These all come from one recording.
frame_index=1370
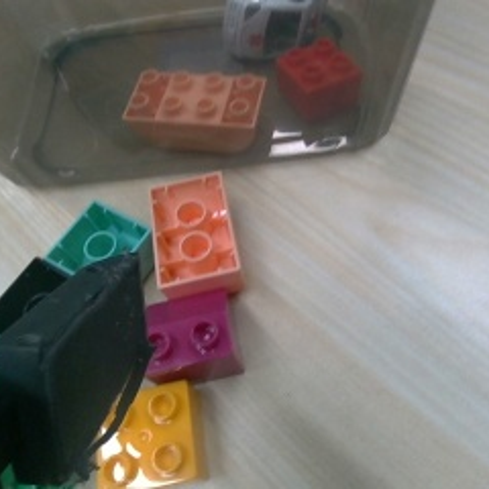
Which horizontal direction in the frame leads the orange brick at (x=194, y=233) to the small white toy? Right
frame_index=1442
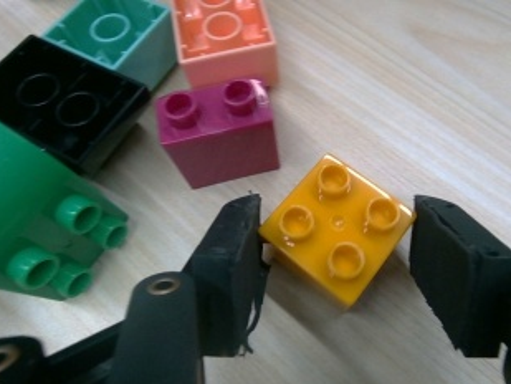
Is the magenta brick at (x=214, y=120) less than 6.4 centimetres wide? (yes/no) Yes
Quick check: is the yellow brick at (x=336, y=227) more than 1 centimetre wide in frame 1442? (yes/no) Yes
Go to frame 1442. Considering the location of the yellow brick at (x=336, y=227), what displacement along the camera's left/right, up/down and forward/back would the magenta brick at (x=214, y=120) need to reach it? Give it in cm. Right: 3.3 centimetres; down: 2.9 centimetres; back: 1.4 centimetres
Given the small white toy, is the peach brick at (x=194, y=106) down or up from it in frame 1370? Down
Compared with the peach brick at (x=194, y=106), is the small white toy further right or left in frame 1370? Right
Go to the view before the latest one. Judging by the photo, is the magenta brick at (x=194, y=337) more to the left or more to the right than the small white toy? Left
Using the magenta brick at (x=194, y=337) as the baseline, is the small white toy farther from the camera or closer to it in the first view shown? Farther
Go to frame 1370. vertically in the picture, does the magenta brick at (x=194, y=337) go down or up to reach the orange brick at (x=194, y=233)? Up
